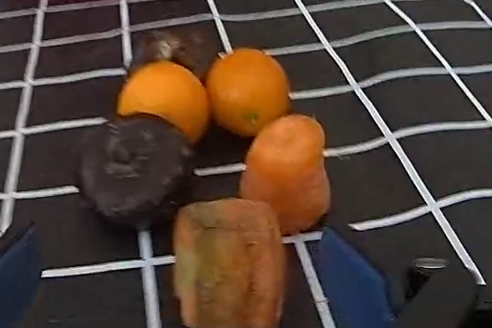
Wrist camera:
If pixels are streamed from the bottom row upward, does the dark round fruit located at (134, 169) arrive after the greenish-orange chunk located at (229, 277)?
A. yes B. no
A

If the dark round fruit located at (134, 169) tows the greenish-orange chunk located at (229, 277) behind it, which way is the pair heading in the image, left or right?
A. right B. left
B

Suppose the camera were aimed squarely at the orange chunk located at (286, 174). Which way, right or left, should it pan to center the dark round fruit located at (134, 169)?
A. left B. right
A

